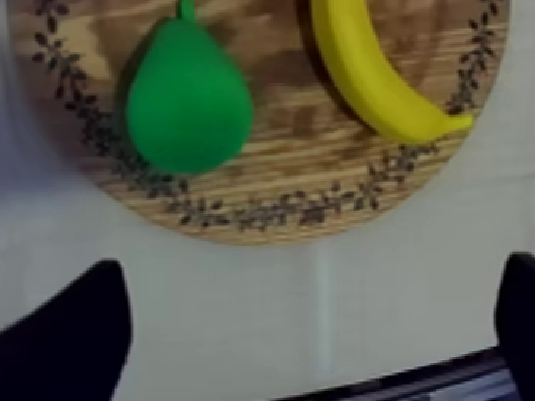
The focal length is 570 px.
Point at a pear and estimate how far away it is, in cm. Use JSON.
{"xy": [190, 102], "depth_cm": 29.9}
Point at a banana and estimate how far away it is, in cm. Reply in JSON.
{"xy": [391, 105], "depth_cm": 35.6}
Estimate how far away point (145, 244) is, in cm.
35.8
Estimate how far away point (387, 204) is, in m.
0.403
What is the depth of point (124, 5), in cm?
32.2
